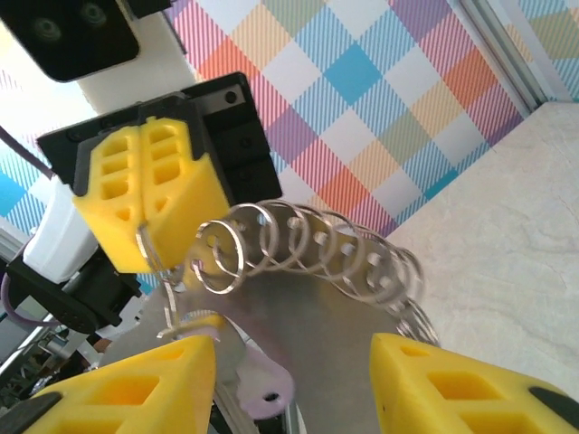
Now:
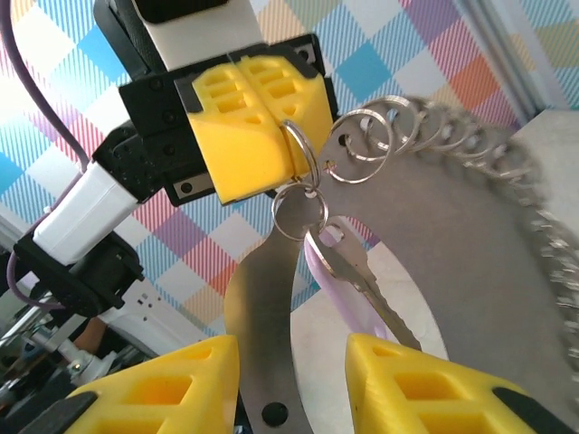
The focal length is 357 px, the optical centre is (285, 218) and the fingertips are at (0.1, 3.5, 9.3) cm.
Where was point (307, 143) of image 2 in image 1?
[154, 255]
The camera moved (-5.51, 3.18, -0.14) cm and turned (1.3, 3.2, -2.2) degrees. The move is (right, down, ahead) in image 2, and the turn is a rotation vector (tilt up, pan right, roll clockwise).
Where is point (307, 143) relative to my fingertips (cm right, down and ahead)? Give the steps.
Match in image 1: (154, 255)
Lens distortion: small
With the camera's turn undone = (154, 255) rotated by (-1.3, -3.2, 2.2) degrees = (129, 259)
Shift in x = 129 - 307 = -178 px
Pixels from centre = 129 - 285 = -156 px
Depth = (focal length × move right - pixels from centre × move ahead) / shift = (357 × (-5.51) - (-156) × (-0.14)) / (-178) = (-1967.07 - 21.84) / (-178) = -1988.91 / (-178) = 11.2 cm
Right of the camera = (x - centre x) × depth / focal length = (307 - 285) × 11.2 / 357 = 0.7 cm
Down from the camera = (y - centre y) × depth / focal length = (143 - 218) × 11.2 / 357 = -2.4 cm
Offset = (right, down, depth) - fingertips = (0.7, -2.4, 11.2) - (0.1, 3.5, 9.3) = (0.6, -5.9, 1.9) cm
If I closed now, would that point be between the fingertips? no
